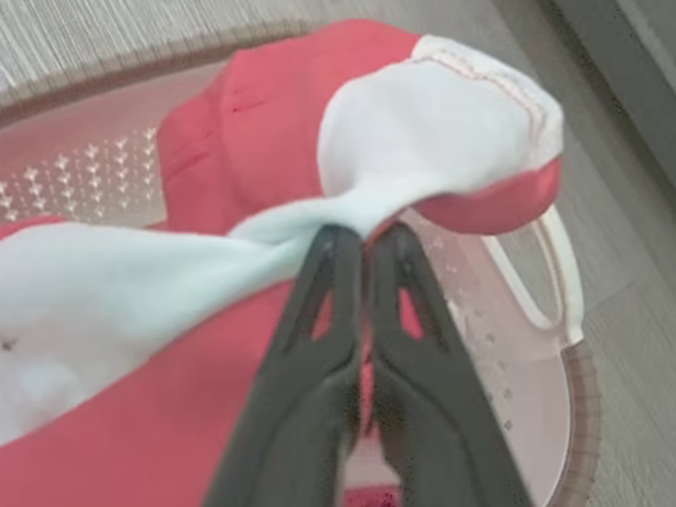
Depth estimate for point (635, 146), please. Use cm. Answer: about 51.9 centimetres
Camera-to-point (186, 56) range in cm? Answer: about 27.7 centimetres
Depth reading at point (538, 146) in cm? Answer: about 12.5 centimetres
Find the real distance, not the image one, between point (70, 157) and point (635, 146). Use cm. Answer: about 39.2 centimetres
point (29, 143) further from lens than point (591, 151) Answer: no
Where along the depth axis is point (70, 157), counting from the camera in cm? Answer: about 29.0 centimetres
Is point (113, 93) nearer than 40 centimetres to the camera or not? Answer: yes
Distance, point (113, 93) to point (591, 151) in cm? Answer: about 35.2 centimetres
